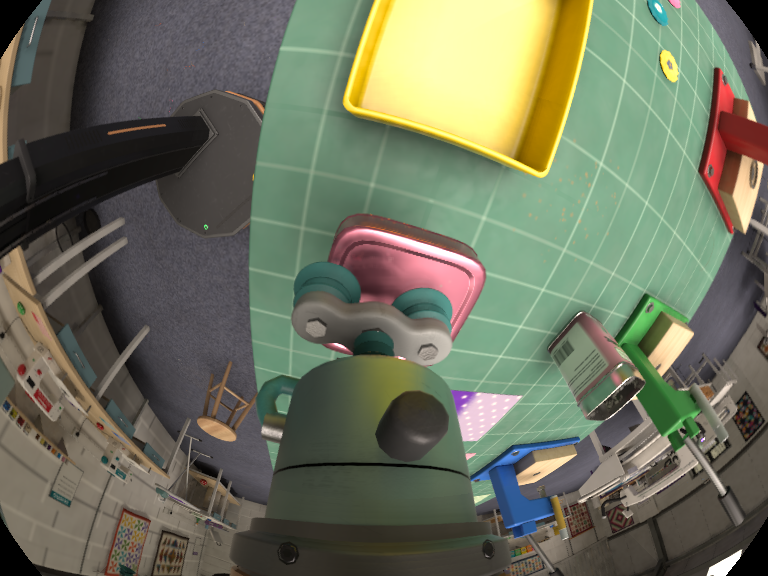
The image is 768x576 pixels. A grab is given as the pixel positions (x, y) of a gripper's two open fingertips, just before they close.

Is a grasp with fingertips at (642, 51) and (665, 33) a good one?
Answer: No

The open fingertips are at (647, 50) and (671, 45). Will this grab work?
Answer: No

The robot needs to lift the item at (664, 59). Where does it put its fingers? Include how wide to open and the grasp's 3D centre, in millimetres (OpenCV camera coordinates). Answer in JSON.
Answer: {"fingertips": [[656, 36], [675, 96]], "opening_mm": 76, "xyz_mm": [319, -250, 98]}

